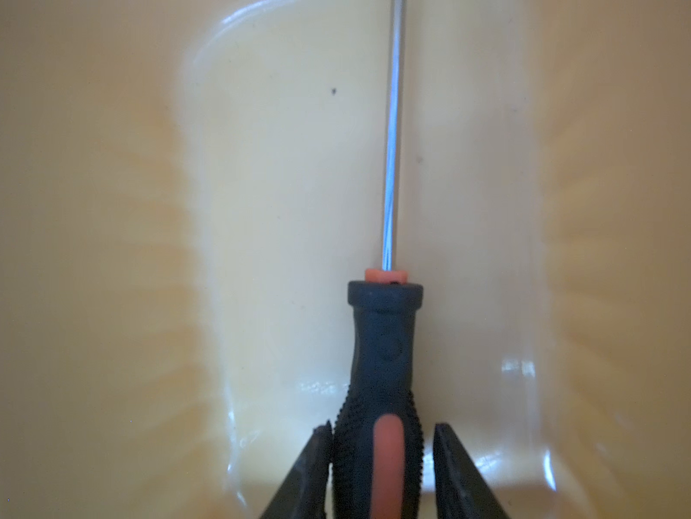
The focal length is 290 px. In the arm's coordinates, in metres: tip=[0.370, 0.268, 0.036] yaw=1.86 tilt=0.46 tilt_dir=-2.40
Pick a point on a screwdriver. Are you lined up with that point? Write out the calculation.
Screwdriver: pixel (378, 433)
Where the gripper would land: (380, 438)
Offset right in the image ≈ 0.003 m
Offset up in the image ≈ 0.010 m
Image right, in the arm's axes = (cos(yaw), sin(yaw)) = (cos(1.86), sin(1.86)) = (-0.285, 0.958)
Image up, in the arm's axes = (-sin(yaw), cos(yaw)) = (-0.958, -0.285)
Move = offset right × image right + offset up × image up = 0.003 × (-0.285, 0.958) + 0.010 × (-0.958, -0.285) = (-0.010, 0.000) m
Target = tip + move = (0.370, 0.268) + (-0.010, 0.000) = (0.360, 0.268) m
Length of the move = √((-0.010)² + 0.000²) = 0.010 m
Lined up (within 0.02 m)? 0.010 < 0.02, so yes
